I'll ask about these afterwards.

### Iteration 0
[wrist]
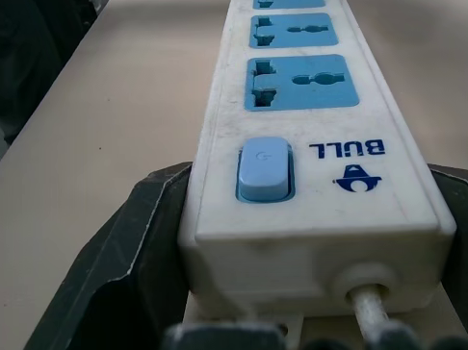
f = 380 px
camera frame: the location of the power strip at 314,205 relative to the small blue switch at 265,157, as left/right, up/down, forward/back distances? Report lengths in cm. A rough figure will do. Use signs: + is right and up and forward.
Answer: (1, -1, -1)
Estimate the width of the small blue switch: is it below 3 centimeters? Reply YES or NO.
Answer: YES.

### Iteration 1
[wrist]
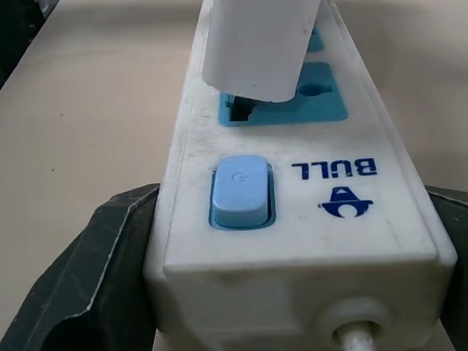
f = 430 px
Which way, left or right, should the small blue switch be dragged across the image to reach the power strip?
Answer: right
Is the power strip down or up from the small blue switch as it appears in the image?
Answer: down
